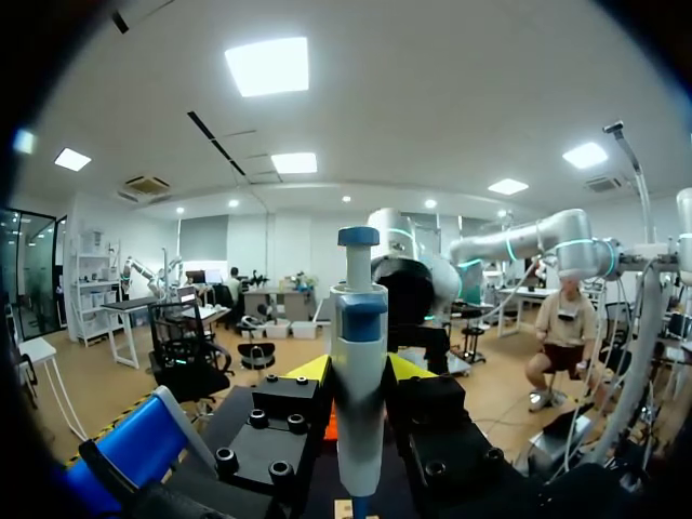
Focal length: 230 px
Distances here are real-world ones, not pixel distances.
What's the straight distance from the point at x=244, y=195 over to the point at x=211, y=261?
2.29m
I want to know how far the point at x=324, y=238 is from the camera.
5.28m
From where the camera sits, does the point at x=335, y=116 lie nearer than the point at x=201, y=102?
no
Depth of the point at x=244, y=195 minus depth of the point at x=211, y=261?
-1.20m
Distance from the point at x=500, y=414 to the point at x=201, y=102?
3.64m
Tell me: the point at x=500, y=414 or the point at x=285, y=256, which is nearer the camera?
the point at x=500, y=414
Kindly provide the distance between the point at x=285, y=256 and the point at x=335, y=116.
3.68m
